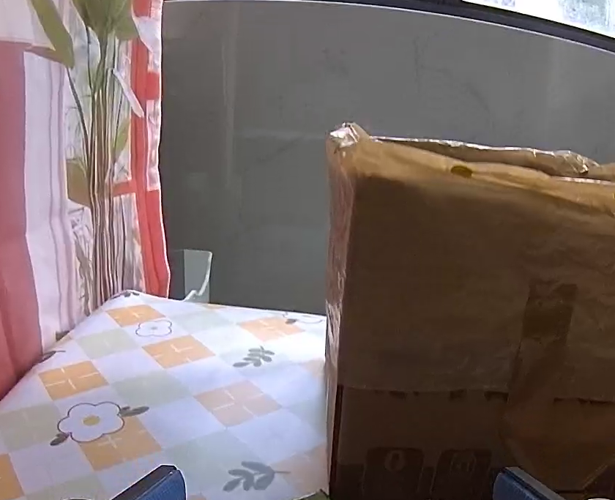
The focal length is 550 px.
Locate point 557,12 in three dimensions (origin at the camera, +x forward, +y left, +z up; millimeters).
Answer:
(1561, -797, 820)

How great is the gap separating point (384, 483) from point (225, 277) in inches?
54.61

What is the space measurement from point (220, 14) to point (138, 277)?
37.44 inches

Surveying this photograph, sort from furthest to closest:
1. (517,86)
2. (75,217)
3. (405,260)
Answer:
1. (517,86)
2. (75,217)
3. (405,260)

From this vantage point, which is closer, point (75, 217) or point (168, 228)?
point (75, 217)

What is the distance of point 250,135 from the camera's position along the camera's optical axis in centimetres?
154.0

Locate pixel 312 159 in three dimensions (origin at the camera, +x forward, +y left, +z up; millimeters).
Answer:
(1563, -12, 262)

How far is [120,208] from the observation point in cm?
73.5

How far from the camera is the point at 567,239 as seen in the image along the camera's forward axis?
260mm

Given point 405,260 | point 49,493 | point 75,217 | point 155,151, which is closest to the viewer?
point 405,260

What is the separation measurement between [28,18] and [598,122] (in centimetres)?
160.7

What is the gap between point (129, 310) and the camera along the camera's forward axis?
0.61 metres

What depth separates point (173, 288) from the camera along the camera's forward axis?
1.19 meters

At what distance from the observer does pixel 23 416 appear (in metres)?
0.40

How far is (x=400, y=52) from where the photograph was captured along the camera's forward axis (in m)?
1.47

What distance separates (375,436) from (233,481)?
0.359 feet

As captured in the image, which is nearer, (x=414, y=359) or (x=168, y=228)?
(x=414, y=359)

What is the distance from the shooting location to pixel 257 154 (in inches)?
61.23

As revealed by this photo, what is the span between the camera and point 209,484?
0.34 meters

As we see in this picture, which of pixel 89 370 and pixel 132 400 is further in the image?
pixel 89 370

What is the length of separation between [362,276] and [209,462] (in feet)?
0.62

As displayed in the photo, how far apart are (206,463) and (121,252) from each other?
0.46 m

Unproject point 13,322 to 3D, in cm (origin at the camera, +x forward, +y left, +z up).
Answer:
(49.8, 30.0, -6.2)
